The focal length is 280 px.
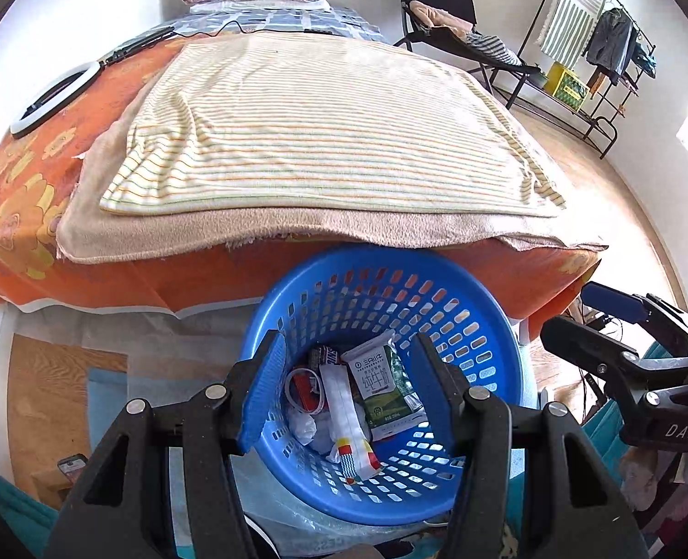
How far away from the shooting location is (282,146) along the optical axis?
0.222m

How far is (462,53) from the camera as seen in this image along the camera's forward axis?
81.4cm

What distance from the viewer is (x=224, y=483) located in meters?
0.044

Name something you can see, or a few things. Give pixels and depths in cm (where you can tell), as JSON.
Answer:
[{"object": "blue plastic basket", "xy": [463, 321], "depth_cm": 28.9}, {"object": "green-and-white milk pouch", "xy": [381, 389], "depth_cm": 37.3}, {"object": "bed", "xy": [114, 288], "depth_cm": 24.0}, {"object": "long white wrapper", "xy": [344, 411], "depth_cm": 32.5}, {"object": "red-and-white tape ring", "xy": [300, 389]}, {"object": "ring light", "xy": [53, 99]}]

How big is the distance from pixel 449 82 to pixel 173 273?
21.03 inches

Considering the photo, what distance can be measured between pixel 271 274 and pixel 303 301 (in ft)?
0.136

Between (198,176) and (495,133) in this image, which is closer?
(198,176)

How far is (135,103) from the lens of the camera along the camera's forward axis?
229mm

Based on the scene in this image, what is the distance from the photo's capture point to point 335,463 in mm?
326

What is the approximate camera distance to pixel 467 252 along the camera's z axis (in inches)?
10.16

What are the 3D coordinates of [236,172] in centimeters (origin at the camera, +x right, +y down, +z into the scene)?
(-8.3, -8.2, 19.7)

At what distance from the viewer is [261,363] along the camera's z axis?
93 millimetres

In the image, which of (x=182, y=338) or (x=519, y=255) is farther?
(x=182, y=338)

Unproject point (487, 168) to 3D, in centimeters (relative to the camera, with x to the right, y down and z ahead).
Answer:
(16.5, -12.6, 27.6)

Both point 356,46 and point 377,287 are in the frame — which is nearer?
point 377,287

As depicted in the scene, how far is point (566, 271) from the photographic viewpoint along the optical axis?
308mm

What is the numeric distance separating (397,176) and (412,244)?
6.9 centimetres

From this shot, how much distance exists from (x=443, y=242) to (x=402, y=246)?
37 mm
